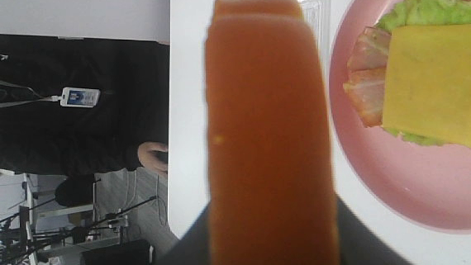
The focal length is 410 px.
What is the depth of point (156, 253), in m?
3.27
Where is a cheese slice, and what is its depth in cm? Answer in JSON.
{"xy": [438, 75], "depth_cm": 28.9}
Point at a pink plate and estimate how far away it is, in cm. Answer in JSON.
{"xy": [452, 188], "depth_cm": 32.0}
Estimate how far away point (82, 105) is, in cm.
128.2
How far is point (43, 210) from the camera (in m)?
4.46
